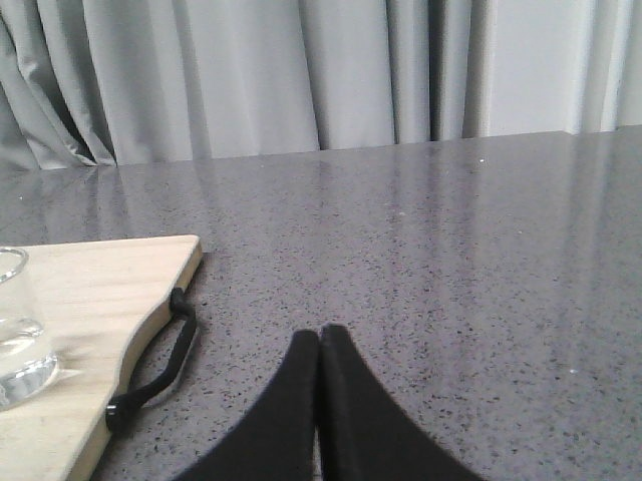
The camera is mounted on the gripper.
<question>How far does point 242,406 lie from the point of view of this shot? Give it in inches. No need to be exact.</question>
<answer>9 in</answer>
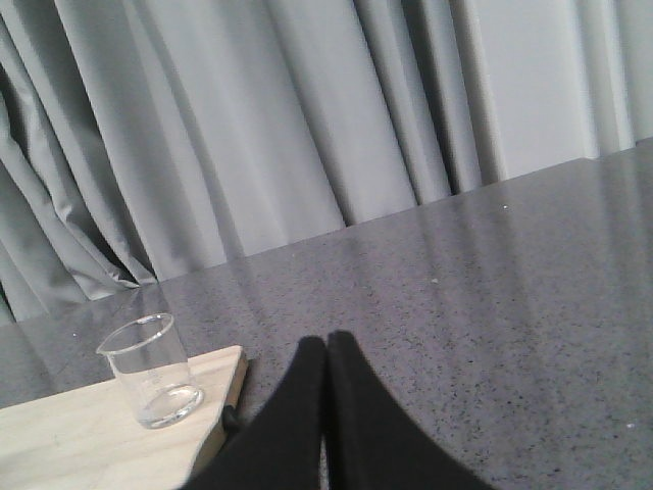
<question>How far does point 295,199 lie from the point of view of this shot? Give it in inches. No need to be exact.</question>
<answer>29 in</answer>
